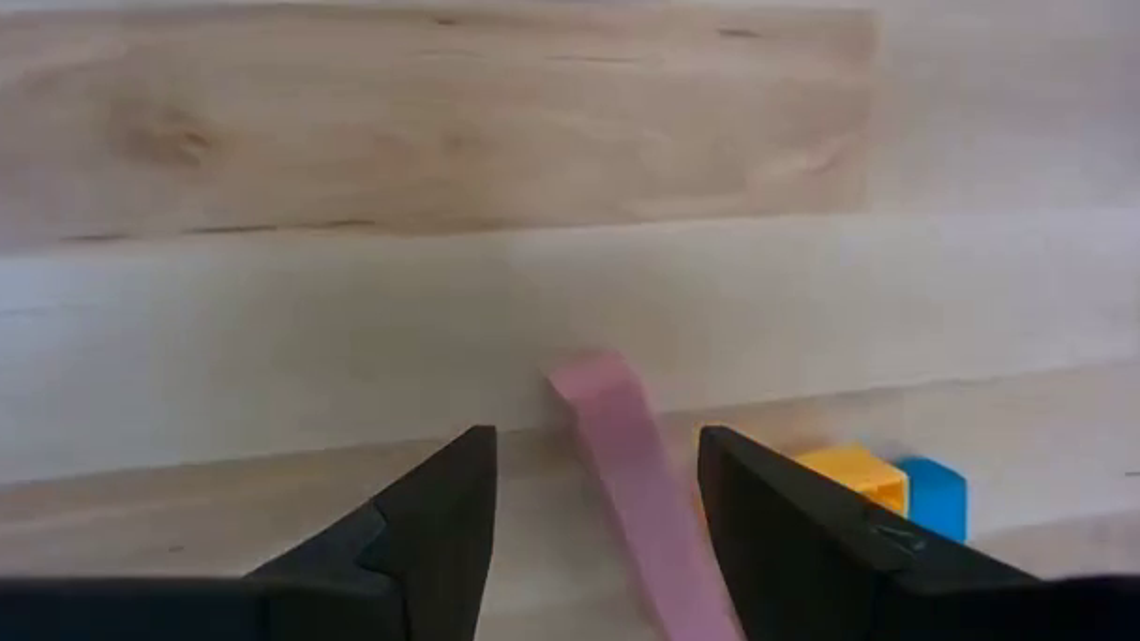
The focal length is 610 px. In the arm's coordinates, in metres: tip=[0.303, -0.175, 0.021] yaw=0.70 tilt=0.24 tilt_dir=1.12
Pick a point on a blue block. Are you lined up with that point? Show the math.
Blue block: at (934, 491)
Spot straight below the gripper: (568, 403)
Offset right in the image ≈ 0.089 m
Offset up in the image ≈ -0.026 m
Image right, in the arm's axes = (cos(yaw), sin(yaw)) = (cos(0.70), sin(0.70)) = (0.765, 0.644)
Image up, in the arm's axes = (-sin(yaw), cos(yaw)) = (-0.644, 0.765)
Move = offset right × image right + offset up × image up = 0.089 × (0.765, 0.644) + (-0.026) × (-0.644, 0.765) = (0.085, 0.037) m
Target = tip + move = (0.303, -0.175) + (0.085, 0.037) = (0.388, -0.138) m
Distance to move = √(0.085² + 0.037²) = 0.093 m
Lined up (within 0.02 m)? 0.093 ≥ 0.02, so no
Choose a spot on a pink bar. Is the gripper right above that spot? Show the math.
Pink bar: at (638, 491)
Spot straight below the gripper: (568, 403)
Offset right in the image ≈ 0.015 m
Offset up in the image ≈ -0.022 m
Image right, in the arm's axes = (cos(yaw), sin(yaw)) = (cos(0.70), sin(0.70)) = (0.765, 0.644)
Image up, in the arm's axes = (-sin(yaw), cos(yaw)) = (-0.644, 0.765)
Move = offset right × image right + offset up × image up = 0.015 × (0.765, 0.644) + (-0.022) × (-0.644, 0.765) = (0.026, -0.007) m
Target = tip + move = (0.303, -0.175) + (0.026, -0.007) = (0.329, -0.182) m
Distance to move = √(0.026² + (-0.007)²) = 0.027 m
Lined up (within 0.02 m)? 0.027 ≥ 0.02, so no
